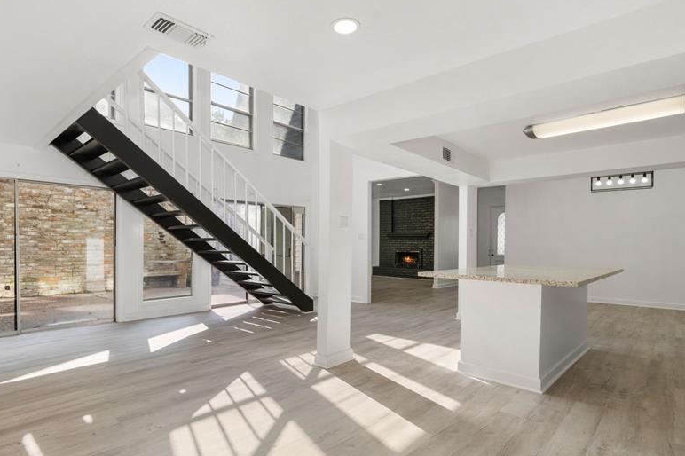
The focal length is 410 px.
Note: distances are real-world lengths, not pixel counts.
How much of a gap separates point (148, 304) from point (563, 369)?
5.38 meters

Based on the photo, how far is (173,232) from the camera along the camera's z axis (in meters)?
5.75

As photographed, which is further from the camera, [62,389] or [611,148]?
[611,148]

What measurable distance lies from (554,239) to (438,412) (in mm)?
6752

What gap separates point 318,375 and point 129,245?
3.74 m

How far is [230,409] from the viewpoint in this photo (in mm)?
2742

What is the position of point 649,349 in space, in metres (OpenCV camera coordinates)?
(3.40, 1.37, 4.68)

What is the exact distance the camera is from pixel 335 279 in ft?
12.9

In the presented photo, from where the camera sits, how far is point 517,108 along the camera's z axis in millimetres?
3018

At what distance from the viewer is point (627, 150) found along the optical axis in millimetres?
5676

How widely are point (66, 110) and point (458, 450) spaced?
410 centimetres

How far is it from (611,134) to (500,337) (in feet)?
10.8

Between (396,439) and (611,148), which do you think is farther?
(611,148)

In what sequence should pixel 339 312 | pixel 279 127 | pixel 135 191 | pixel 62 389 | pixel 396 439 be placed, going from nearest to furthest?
pixel 396 439, pixel 62 389, pixel 339 312, pixel 135 191, pixel 279 127

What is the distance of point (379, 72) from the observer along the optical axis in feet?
10.3

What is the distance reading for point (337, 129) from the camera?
12.7ft

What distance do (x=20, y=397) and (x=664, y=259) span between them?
30.4ft

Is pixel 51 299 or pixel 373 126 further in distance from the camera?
pixel 51 299

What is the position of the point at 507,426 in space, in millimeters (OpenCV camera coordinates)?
(1063, 1291, 2633)

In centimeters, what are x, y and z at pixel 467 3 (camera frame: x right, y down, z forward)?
(65, -119, 228)

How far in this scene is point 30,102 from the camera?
3.34 meters

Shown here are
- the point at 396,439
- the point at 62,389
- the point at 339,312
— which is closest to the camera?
the point at 396,439

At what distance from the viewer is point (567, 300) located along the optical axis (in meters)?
4.03
